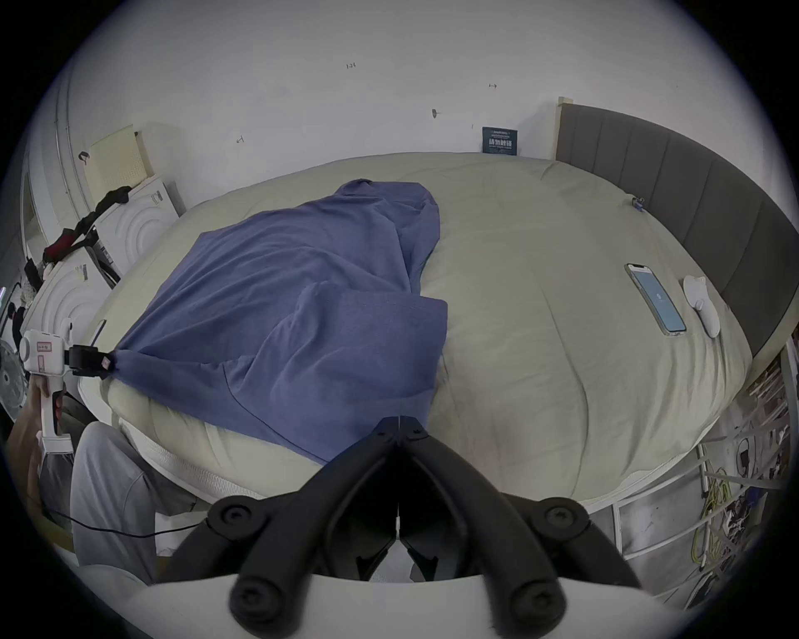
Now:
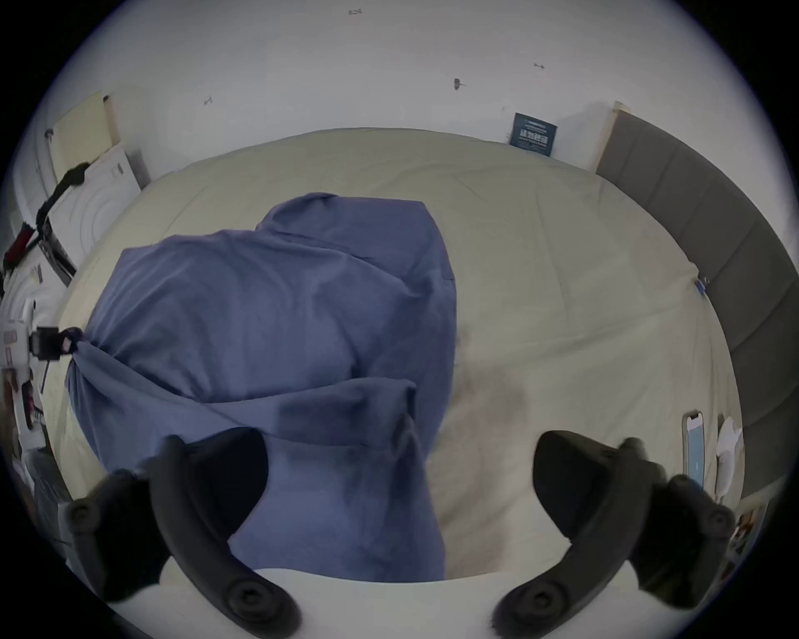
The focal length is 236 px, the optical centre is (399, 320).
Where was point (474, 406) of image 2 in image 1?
[450, 240]
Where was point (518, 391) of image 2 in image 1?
[473, 236]
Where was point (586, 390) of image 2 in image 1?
[518, 237]
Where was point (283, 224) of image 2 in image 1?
[343, 194]
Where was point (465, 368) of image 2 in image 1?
[443, 230]
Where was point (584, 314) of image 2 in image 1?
[515, 214]
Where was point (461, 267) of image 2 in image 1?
[439, 204]
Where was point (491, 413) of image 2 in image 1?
[459, 242]
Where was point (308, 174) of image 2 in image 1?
[343, 182]
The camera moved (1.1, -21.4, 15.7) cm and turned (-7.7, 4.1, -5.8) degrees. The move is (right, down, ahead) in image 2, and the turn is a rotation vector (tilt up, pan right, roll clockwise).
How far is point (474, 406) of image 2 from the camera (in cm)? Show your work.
Match in image 1: (450, 240)
Lens distortion: small
Without the rotation = (450, 240) rotated by (7.7, -4.1, 5.8) degrees = (445, 209)
Parallax in y = 209 - 406 = -197 px
Pixels from centre = 209 - 320 = -111 px
Depth = (focal length * move down - pixels from centre * move ahead) / parallax = (236 * (-21.4) - (-111) * 15.7) / (-197) = (-5050.4 - (-1742.7)) / (-197) = -3307.7 / (-197) = 16.8 cm
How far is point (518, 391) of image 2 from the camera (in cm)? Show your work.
Match in image 1: (473, 236)
Lens distortion: too large to triangulate
Estimated depth ≈ 16.3 cm
